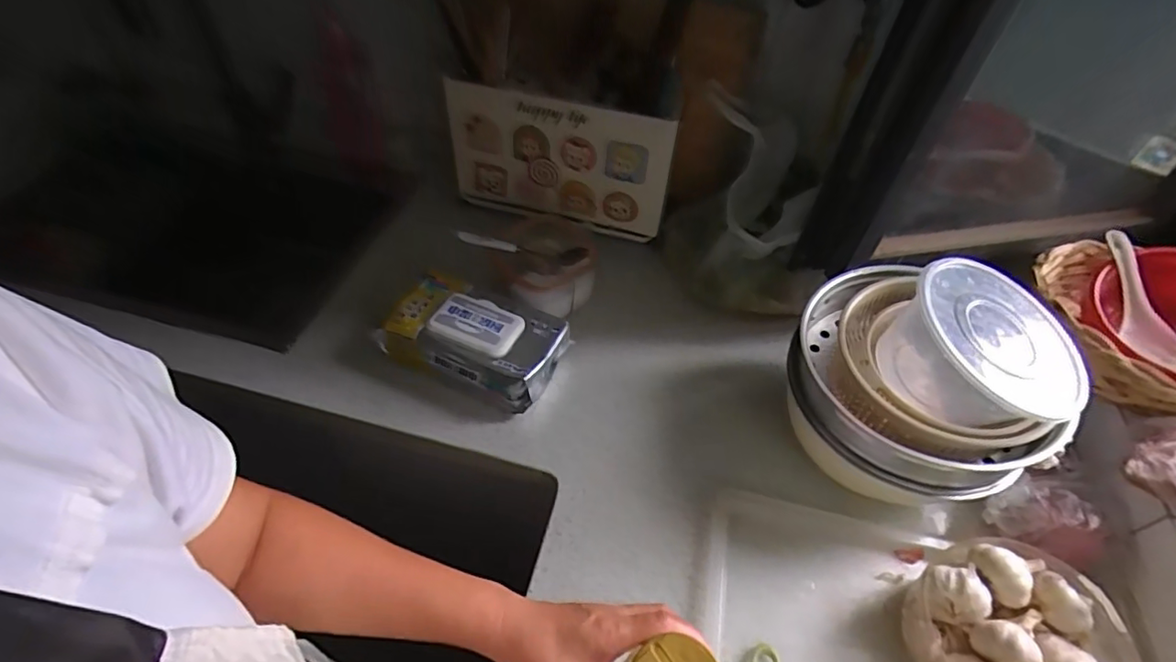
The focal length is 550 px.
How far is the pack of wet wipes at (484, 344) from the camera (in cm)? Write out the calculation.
Edge pixels: (398, 302), (554, 373)
True size ≈ 22.6 cm
Size in pixels = √((554 − 398)² + (373 − 302)²) = 171 px
Distance from the camera = focal length × true size / size in pixels = 550 × 22.6 / 171 = 72.7 cm
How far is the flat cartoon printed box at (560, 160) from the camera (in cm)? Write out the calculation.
Edge pixels: (450, 136), (668, 178)
True size ≈ 34.1 cm
Size in pixels = √((668 − 450)² + (178 − 136)²) = 222 px
Distance from the camera = focal length × true size / size in pixels = 550 × 34.1 / 222 = 84.5 cm
